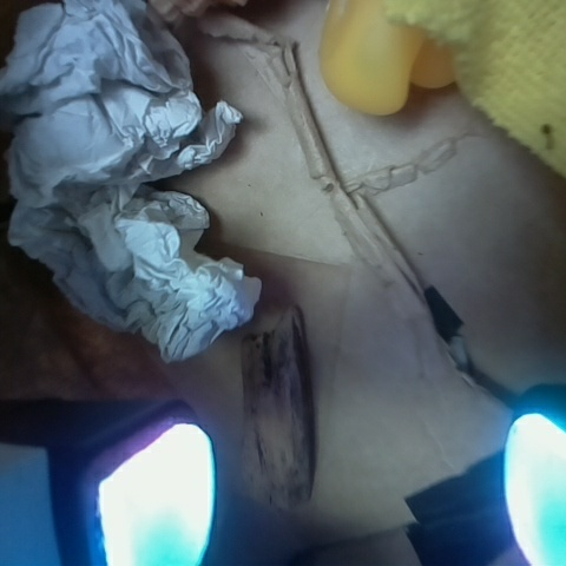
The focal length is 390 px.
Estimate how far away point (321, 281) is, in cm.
10.9
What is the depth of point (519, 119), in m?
0.073
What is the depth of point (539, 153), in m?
0.073
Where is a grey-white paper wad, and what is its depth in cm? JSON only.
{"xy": [92, 93], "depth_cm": 7.6}
